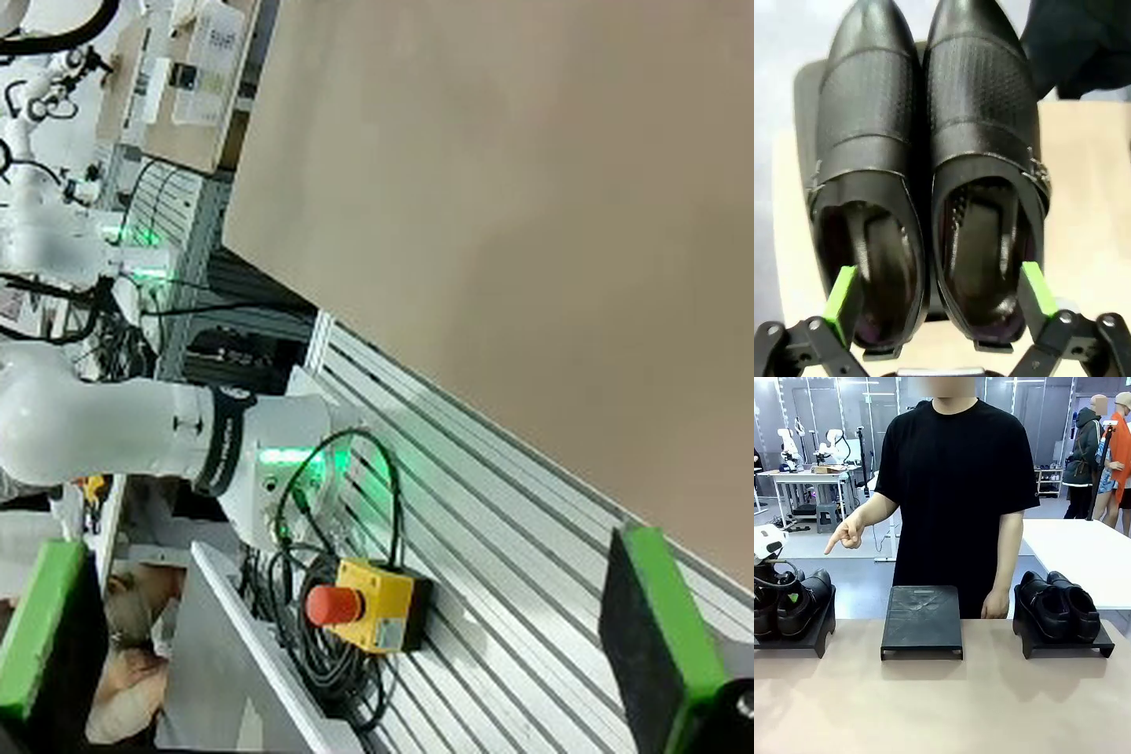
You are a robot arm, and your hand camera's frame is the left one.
Question: Are the camera and the table @ (725, 185) separated by more than 520mm? Write 1 for yes and 0 for no.
Answer: 0

Question: The spot at (574, 43) is how far from the table @ (725, 185)? In millimeters, please. No need to be exact.
Answer: 175

Question: From where the camera stands, is the spot at (462, 598) or the spot at (574, 43) closer?
Answer: spot at (574, 43)

Question: the spot at (747, 142) further than 200mm from cam
Write 1 for yes and 0 for no.
Answer: 1

Question: What's the distance from my viewpoint to the spot at (323, 341)? In millimeters, please. No need to be exact.
Answer: 1151

